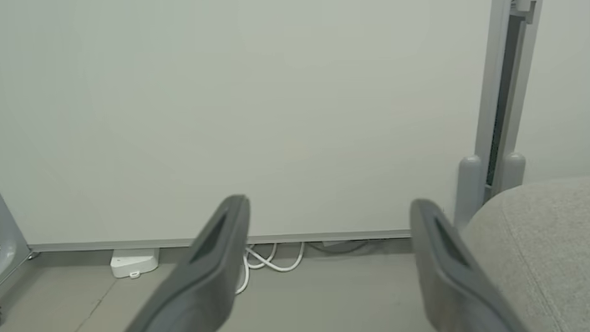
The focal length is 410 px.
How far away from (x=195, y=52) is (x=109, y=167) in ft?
0.964

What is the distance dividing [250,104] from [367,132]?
0.687ft

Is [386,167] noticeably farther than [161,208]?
No

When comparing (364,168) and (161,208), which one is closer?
(364,168)

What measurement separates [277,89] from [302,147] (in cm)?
11.3

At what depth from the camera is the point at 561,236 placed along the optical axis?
0.344m

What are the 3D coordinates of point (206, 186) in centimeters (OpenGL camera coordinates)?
(-16.9, -4.0, -80.5)

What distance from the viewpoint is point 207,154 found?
0.773 meters

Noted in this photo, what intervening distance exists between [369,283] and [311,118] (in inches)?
13.76

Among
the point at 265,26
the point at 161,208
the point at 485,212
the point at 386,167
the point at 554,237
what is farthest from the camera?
the point at 161,208

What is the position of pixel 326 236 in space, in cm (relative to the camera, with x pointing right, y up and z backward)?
(6.4, -14.5, -83.4)

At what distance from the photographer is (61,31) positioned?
2.279 feet

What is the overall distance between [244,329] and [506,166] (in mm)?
565

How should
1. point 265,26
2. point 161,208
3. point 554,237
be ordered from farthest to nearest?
1. point 161,208
2. point 265,26
3. point 554,237

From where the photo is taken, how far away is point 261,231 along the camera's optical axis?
2.754 feet

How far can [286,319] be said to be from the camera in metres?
0.745

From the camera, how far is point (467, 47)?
0.636m

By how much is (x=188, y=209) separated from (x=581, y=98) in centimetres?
74.8

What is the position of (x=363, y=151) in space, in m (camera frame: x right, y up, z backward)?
(0.124, 0.025, -0.739)

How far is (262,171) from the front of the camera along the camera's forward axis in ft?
2.553

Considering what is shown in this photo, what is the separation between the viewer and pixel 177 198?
827 mm

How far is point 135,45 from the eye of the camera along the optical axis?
694mm
